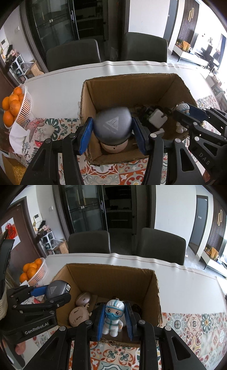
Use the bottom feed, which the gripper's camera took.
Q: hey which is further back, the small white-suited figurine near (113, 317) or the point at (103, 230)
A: The point at (103, 230)
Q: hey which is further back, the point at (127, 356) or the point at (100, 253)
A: The point at (100, 253)
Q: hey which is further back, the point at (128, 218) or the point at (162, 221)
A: The point at (128, 218)
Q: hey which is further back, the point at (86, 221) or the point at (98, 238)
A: The point at (86, 221)
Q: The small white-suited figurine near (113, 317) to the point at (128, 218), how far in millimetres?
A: 3219 mm
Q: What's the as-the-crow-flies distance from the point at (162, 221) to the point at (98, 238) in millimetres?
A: 953 mm
